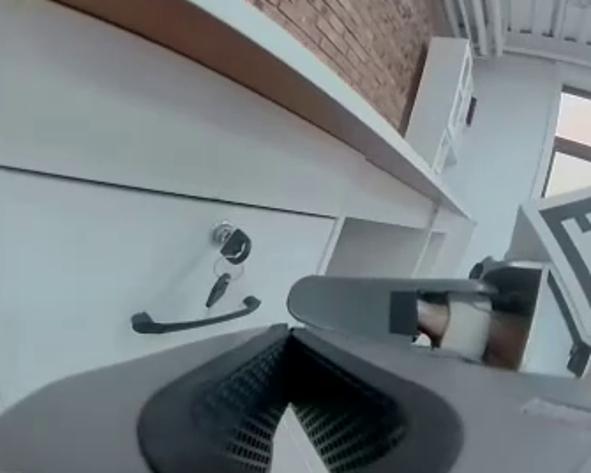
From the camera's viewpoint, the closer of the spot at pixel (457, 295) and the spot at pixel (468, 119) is the spot at pixel (457, 295).
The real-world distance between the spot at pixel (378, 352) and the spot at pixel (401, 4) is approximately 186 cm.
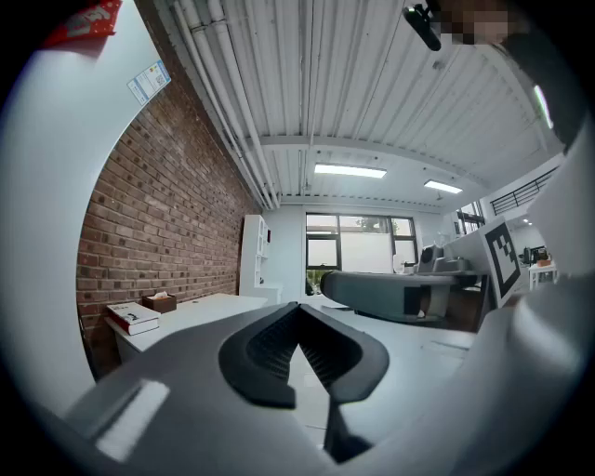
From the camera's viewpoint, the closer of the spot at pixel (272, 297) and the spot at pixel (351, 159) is the spot at pixel (272, 297).
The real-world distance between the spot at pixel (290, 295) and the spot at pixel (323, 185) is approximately 275 cm.
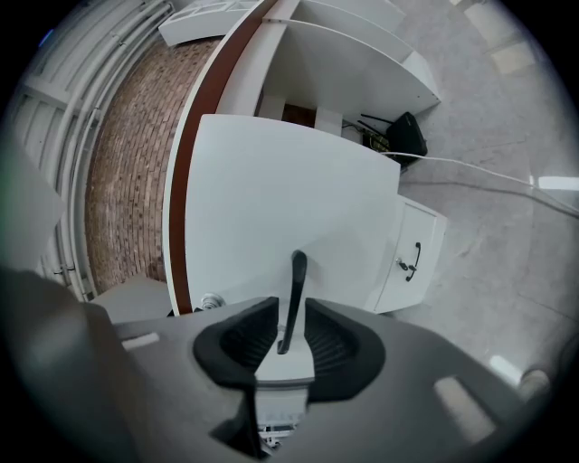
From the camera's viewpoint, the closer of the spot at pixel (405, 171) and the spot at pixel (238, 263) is the spot at pixel (238, 263).
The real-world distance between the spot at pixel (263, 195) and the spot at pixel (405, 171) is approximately 73 cm.
